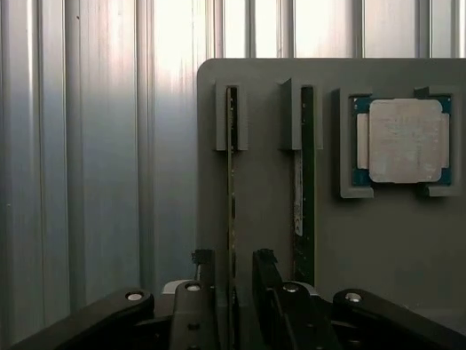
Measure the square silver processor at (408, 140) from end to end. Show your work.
True span ≈ 4.3 cm
Opposite edges: (408, 99), (408, 182)
Span in pixels = 182 - 99 = 83 px
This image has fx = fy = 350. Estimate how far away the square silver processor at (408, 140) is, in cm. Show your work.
Distance from the camera = focal length × true span / span in pixels = 350 × 4.3 / 83 = 18.1 cm
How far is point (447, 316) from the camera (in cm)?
19.3
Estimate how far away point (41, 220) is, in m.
0.19
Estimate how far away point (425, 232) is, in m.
0.19
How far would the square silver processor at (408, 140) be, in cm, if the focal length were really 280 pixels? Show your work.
Distance from the camera = focal length × true span / span in pixels = 280 × 4.3 / 83 = 14.5 cm
